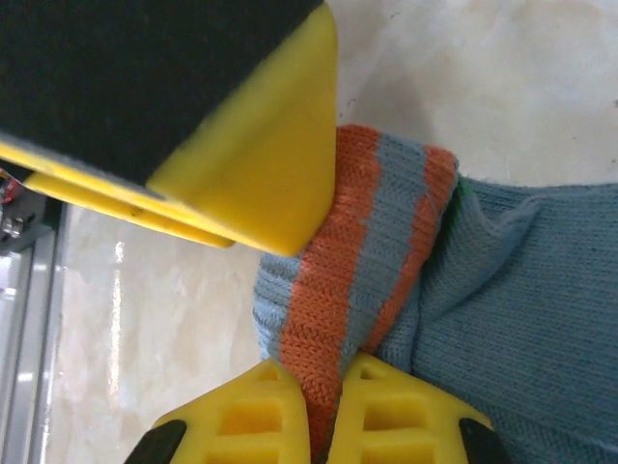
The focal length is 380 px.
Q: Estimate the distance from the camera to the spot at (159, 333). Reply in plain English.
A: Depth: 16.3 centimetres.
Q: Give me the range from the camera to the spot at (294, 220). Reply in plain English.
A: The depth is 6.8 centimetres.
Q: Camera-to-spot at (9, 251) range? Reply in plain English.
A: Estimated at 27.1 centimetres.
